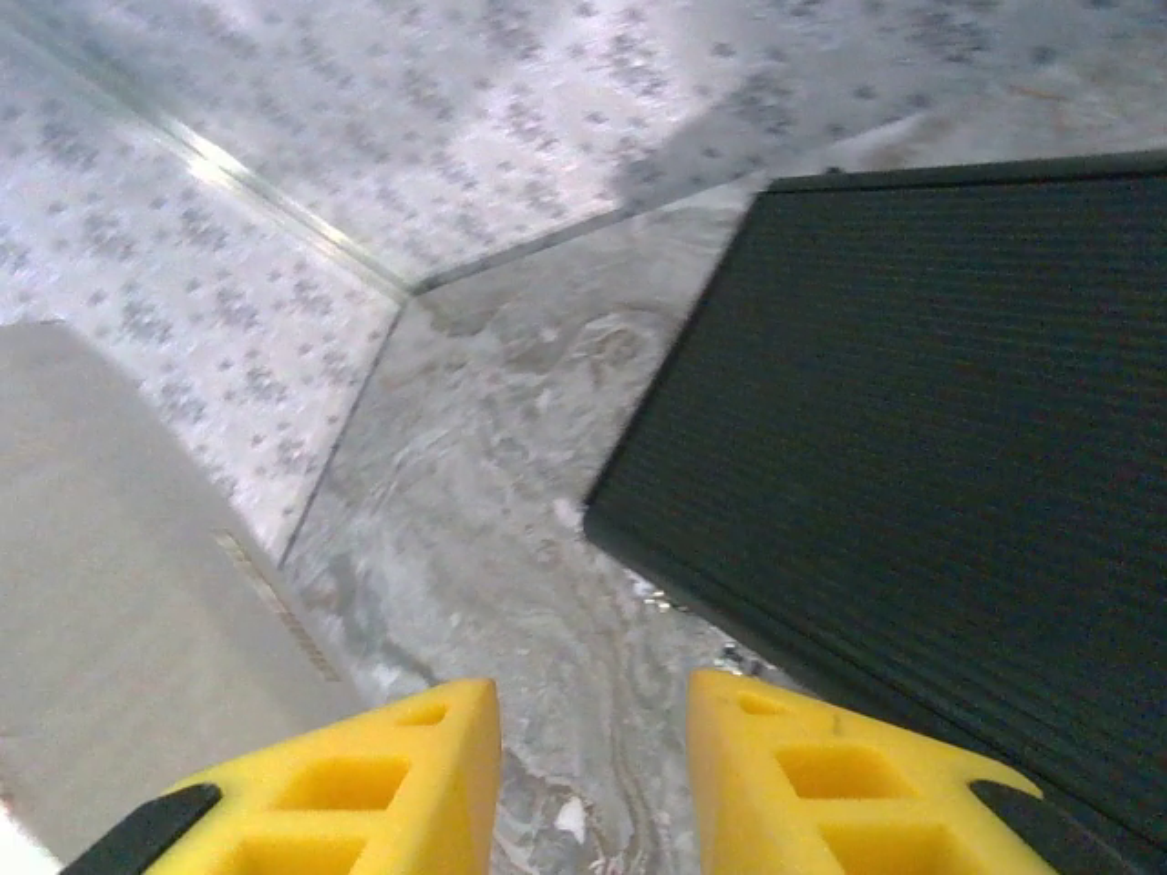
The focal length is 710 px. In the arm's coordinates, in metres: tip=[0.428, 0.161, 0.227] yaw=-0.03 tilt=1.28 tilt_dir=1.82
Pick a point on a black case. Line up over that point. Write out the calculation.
Black case: at (912, 401)
Where the gripper would land: (990, 864)
Error right in the picture ≈ 0.027 m (measured parallel to the ground, though from here the point appears left of the landing spot)
Error up in the picture ≈ 0.134 m
Picture right, in the arm's axes = (cos(yaw), sin(yaw)) = (cos(-0.03), sin(-0.03)) = (1.000, -0.030)
Picture up, in the arm's axes = (-sin(yaw), cos(yaw)) = (0.030, 1.000)
Move = error right × picture right + error up × picture up = 0.027 × (1.000, -0.030) + 0.134 × (0.030, 1.000) = (0.031, 0.133) m
Target = tip + move = (0.428, 0.161) + (0.031, 0.133) = (0.459, 0.294) m
Length of the move = √(0.031² + 0.133²) = 0.137 m
Lined up already (within 0.02 m)? 0.137 ≥ 0.02, so no
